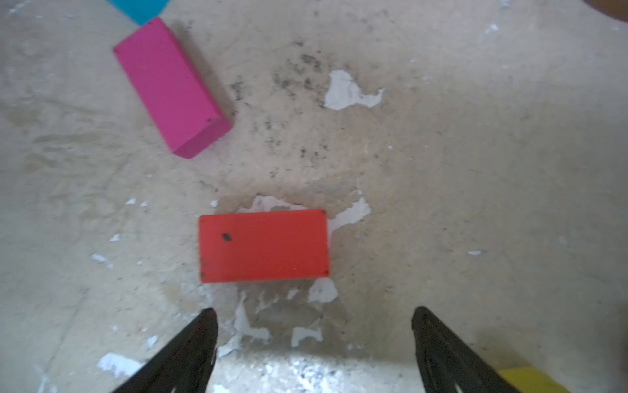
Which vertical edge of the picture, left or right, is nearest to the magenta block at 172,87?

left

Taking image rows numbered from the bottom, is the row of the magenta block at 172,87 minus the row of the red block at 264,246 negative or positive?

positive

